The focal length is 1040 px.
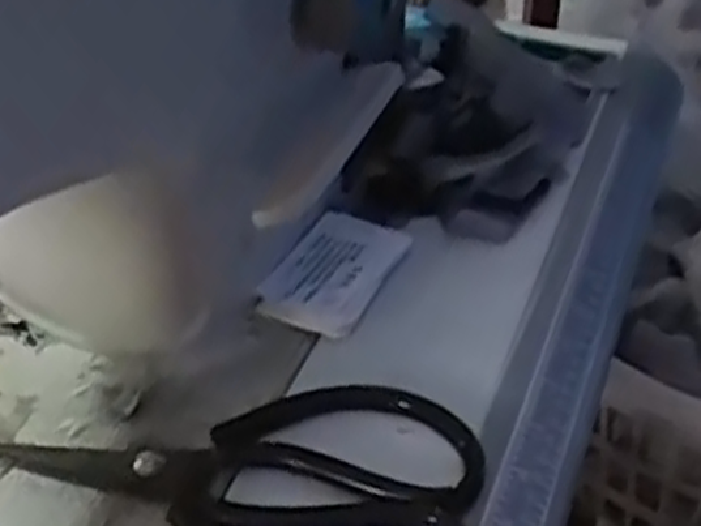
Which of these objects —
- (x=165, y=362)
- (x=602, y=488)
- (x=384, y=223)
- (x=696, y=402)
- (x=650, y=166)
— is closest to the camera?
(x=165, y=362)

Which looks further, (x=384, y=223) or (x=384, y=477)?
(x=384, y=223)

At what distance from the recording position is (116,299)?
16.47 inches

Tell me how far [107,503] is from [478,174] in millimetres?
240

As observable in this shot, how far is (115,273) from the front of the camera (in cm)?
41.4

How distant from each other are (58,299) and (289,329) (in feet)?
0.320

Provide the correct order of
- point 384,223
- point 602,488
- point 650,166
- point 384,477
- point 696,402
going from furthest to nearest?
point 602,488 > point 650,166 > point 696,402 > point 384,223 > point 384,477

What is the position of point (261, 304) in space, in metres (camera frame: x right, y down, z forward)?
(-0.039, 0.018, 0.455)

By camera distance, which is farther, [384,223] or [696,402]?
[696,402]

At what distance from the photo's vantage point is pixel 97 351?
0.436 m

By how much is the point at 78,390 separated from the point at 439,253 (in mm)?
176

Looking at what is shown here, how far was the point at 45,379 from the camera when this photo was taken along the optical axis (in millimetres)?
425

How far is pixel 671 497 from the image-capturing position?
0.673m

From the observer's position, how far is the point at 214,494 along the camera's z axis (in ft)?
1.233

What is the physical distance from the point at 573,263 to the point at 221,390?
18.5cm

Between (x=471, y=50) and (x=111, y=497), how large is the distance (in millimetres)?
320

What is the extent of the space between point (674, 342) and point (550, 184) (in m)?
0.201

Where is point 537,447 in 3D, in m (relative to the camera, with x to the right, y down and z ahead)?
(0.074, 0.073, 0.409)

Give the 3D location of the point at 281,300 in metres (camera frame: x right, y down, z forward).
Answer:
(-0.030, 0.016, 0.452)

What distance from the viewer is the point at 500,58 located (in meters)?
0.575

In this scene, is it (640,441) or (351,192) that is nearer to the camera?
(351,192)

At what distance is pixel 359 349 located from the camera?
1.444 ft

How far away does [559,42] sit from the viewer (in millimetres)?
658
